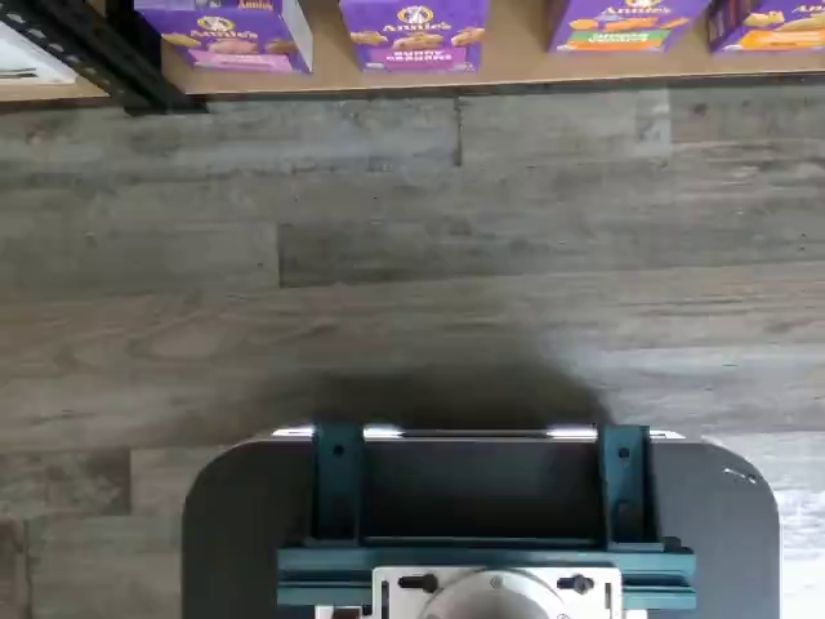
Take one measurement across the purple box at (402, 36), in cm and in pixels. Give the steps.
Physical span ≈ 13.5 cm
Endpoints: (351, 36), (482, 36)
Apparent span = 482 − 351 = 131 px
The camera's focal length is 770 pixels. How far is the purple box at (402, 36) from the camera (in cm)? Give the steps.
Distance from the camera = focal length × physical span / apparent span = 770 × 13.5 / 131 = 79.4 cm
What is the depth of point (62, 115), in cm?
100.3
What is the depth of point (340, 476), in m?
0.63
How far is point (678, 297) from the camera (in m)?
0.98
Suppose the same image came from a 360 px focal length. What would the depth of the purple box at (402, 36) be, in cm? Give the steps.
Distance from the camera = focal length × physical span / apparent span = 360 × 13.5 / 131 = 37.1 cm
